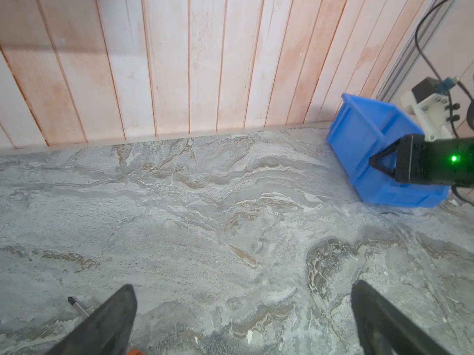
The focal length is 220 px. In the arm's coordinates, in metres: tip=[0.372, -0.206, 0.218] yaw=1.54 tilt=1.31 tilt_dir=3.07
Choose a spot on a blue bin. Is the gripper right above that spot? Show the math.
Blue bin: at (362, 139)
Spot straight below the gripper: below the picture
Offset right in the picture ≈ 0.264 m
Offset up in the picture ≈ 0.329 m
Picture right, in the arm's axes = (cos(yaw), sin(yaw)) = (cos(1.54), sin(1.54)) = (0.031, 1.000)
Picture up, in the arm's axes = (-sin(yaw), cos(yaw)) = (-1.000, 0.031)
Move = offset right × picture right + offset up × picture up = 0.264 × (0.031, 1.000) + 0.329 × (-1.000, 0.031) = (-0.321, 0.274) m
New position = tip + move = (0.372, -0.206) + (-0.321, 0.274) = (0.051, 0.068) m
Distance to move = √((-0.321)² + 0.274²) = 0.422 m
Lined up (within 0.02 m)? 0.422 ≥ 0.02, so no
